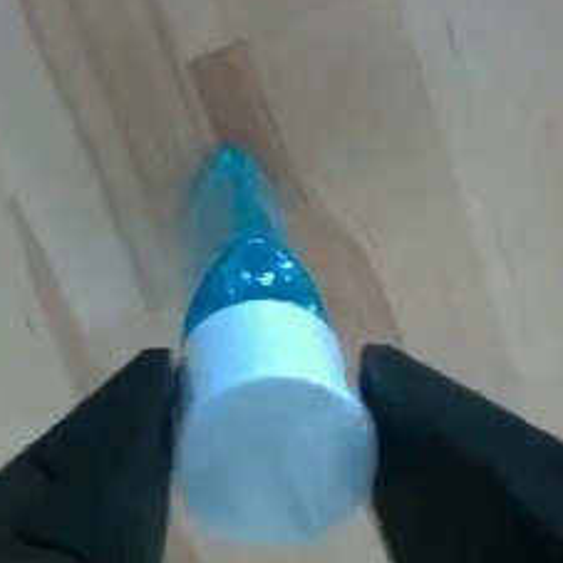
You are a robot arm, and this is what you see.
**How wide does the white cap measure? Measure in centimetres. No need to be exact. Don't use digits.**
two centimetres

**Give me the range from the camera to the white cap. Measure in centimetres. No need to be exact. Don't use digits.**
nine centimetres

